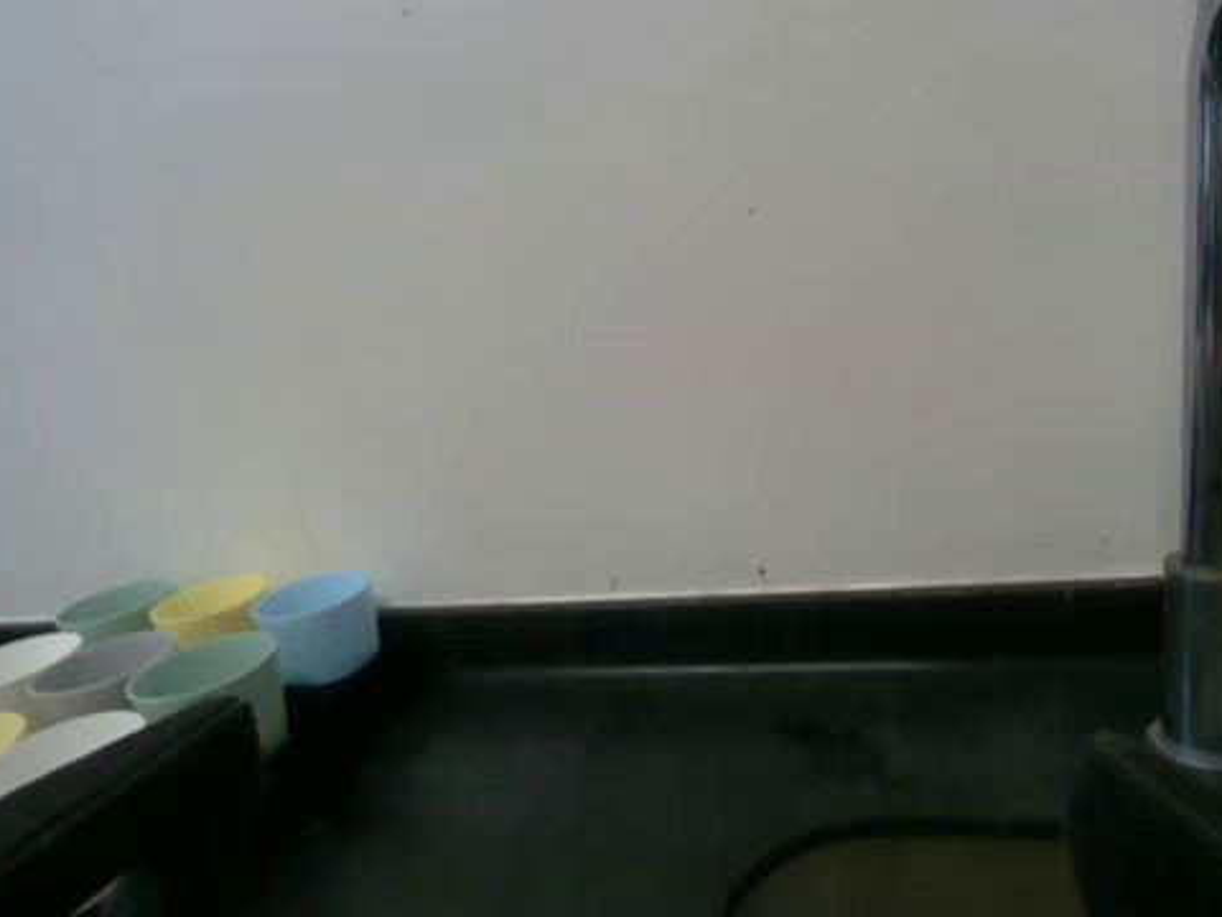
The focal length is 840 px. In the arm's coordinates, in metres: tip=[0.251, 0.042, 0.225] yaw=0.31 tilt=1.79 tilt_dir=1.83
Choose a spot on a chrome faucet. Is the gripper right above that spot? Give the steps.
Chrome faucet: at (1213, 406)
Going straight down, the gripper lands: below the image
Error right in the image ≈ 0.226 m
Error up in the image ≈ 0.266 m
Image right, in the arm's axes = (cos(yaw), sin(yaw)) = (cos(0.31), sin(0.31)) = (0.952, 0.305)
Image up, in the arm's axes = (-sin(yaw), cos(yaw)) = (-0.305, 0.952)
Move = error right × image right + error up × image up = 0.226 × (0.952, 0.305) + 0.266 × (-0.305, 0.952) = (0.134, 0.322) m
New position = tip + move = (0.251, 0.042) + (0.134, 0.322) = (0.385, 0.364) m
Length of the move = √(0.134² + 0.322²) = 0.349 m
Lined up (within 0.02 m)? 0.349 ≥ 0.02, so no
